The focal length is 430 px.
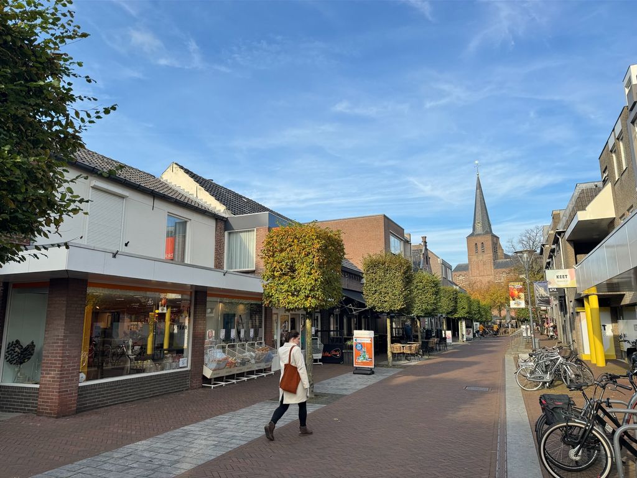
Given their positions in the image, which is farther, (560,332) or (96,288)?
(560,332)

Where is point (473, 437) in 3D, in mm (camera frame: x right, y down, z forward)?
(2590, 3330, 7262)

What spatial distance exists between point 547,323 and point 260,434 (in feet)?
180

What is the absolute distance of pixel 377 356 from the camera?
77.9ft

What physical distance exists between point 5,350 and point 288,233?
6937mm

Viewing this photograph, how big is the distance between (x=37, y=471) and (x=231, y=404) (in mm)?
4833

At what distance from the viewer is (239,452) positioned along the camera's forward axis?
6441mm

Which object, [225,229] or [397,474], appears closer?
[397,474]

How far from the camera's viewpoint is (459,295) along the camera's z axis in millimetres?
42688

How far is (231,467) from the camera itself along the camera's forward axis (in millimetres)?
5789

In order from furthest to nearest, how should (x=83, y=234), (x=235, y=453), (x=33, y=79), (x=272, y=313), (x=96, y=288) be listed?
(x=272, y=313) > (x=83, y=234) > (x=96, y=288) > (x=235, y=453) > (x=33, y=79)

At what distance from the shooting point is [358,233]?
119ft

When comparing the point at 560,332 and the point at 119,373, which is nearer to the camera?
the point at 119,373

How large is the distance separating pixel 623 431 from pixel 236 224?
15229 mm

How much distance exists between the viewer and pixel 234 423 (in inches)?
324

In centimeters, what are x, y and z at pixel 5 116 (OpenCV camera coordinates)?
(-310, -122, 429)

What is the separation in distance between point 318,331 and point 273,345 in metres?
5.81

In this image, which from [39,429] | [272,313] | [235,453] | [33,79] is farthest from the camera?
[272,313]

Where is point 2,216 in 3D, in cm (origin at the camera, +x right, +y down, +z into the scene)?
(-291, -20, 398)

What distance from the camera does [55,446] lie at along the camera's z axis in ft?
21.9

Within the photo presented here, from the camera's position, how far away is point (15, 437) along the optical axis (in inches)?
282

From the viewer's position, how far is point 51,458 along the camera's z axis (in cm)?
612

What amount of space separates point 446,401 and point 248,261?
9.89 m
